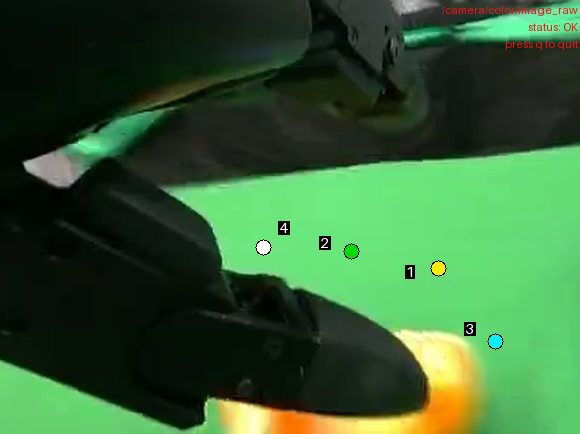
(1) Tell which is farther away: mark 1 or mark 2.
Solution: Mark 2.
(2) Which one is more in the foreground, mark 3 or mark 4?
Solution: Mark 3.
